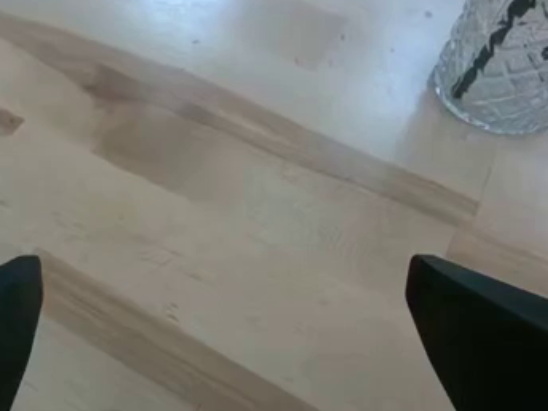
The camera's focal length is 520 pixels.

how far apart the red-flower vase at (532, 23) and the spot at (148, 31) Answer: 16 centimeters
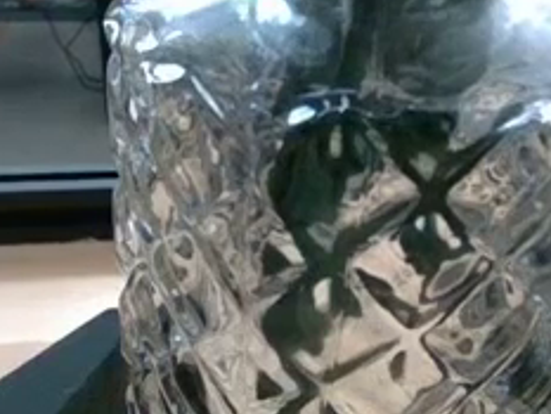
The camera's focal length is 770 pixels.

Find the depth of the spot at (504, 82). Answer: 7 centimeters
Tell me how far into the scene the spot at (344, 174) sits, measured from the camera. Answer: 7 centimeters
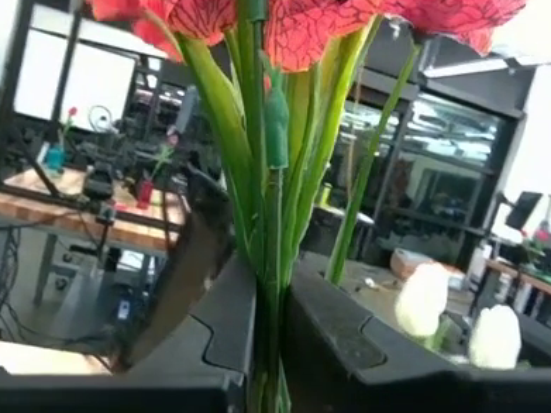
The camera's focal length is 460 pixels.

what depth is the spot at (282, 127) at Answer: 10 centimeters
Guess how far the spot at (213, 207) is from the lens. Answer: 37 centimeters
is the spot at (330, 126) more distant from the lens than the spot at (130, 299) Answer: no
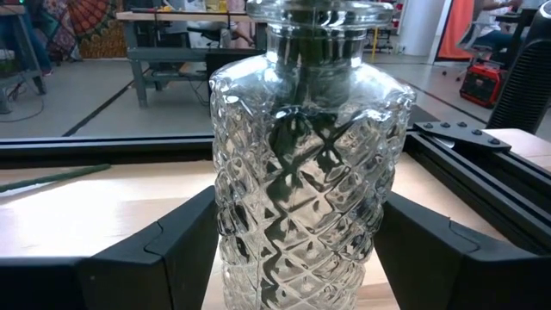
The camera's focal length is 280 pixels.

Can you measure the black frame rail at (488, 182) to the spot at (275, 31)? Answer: 22 centimeters
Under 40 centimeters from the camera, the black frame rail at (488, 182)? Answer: yes
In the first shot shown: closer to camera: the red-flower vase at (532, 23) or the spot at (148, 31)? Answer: the red-flower vase at (532, 23)
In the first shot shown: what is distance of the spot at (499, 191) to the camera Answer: 22 centimeters
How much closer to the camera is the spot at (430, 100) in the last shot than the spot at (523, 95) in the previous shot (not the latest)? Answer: 219 centimeters
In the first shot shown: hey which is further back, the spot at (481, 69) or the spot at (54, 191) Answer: the spot at (481, 69)
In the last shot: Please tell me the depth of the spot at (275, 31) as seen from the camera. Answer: 7 centimeters
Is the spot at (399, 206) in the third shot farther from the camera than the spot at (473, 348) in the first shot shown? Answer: yes
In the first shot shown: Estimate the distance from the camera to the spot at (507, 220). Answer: 21 centimeters
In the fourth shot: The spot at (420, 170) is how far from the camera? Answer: 25 centimeters
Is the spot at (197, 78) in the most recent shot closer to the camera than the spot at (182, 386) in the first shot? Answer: no
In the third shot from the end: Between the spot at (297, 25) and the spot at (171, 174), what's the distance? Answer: 2 centimeters
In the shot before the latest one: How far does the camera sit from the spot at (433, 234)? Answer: 541 centimeters
